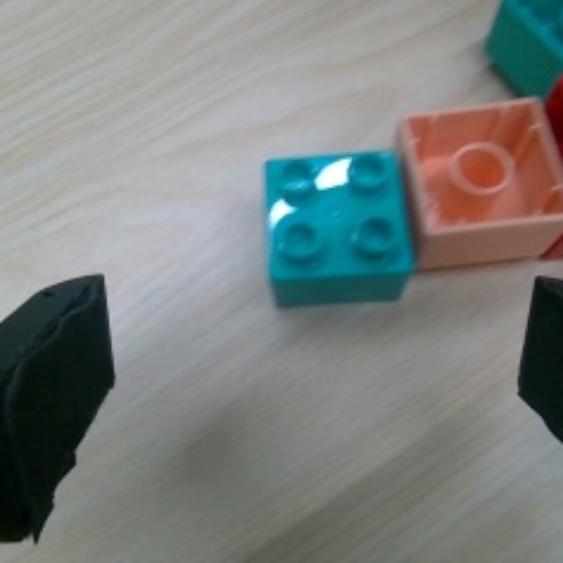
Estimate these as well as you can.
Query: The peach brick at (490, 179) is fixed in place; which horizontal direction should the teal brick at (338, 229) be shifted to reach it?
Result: Right.
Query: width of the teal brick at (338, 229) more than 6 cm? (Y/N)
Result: N.
